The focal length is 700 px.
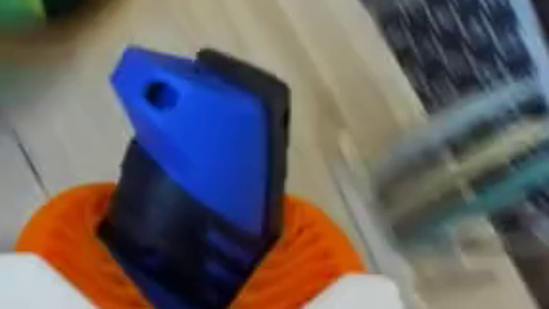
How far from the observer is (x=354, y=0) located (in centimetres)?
55.6

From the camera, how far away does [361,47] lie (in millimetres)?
542

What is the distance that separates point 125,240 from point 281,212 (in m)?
0.039

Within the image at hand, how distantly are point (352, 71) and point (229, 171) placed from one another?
0.365 m

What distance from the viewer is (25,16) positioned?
0.250 m

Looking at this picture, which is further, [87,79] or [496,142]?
[496,142]

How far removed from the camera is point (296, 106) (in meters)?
0.470

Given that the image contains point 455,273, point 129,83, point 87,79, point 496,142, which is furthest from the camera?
point 455,273

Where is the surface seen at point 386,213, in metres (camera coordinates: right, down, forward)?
(0.068, 0.037, 0.448)

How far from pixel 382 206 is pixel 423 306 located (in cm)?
7.0

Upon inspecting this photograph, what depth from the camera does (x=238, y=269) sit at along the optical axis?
0.170 meters

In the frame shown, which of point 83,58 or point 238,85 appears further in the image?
point 83,58

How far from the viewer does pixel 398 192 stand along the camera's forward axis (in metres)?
0.437

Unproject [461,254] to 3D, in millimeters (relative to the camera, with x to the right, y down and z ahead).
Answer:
(129, 70, 514)

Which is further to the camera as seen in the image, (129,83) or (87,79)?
(87,79)

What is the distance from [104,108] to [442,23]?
1.178 metres

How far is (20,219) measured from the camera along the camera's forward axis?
318mm

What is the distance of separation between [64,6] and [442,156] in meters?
0.227

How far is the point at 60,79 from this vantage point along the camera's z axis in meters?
0.360

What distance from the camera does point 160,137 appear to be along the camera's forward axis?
167 mm

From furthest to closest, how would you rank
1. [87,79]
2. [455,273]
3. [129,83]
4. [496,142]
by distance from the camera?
1. [455,273]
2. [496,142]
3. [87,79]
4. [129,83]

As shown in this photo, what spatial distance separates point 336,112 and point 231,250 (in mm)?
334

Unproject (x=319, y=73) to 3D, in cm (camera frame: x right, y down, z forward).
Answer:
(3.0, -5.6, 49.9)
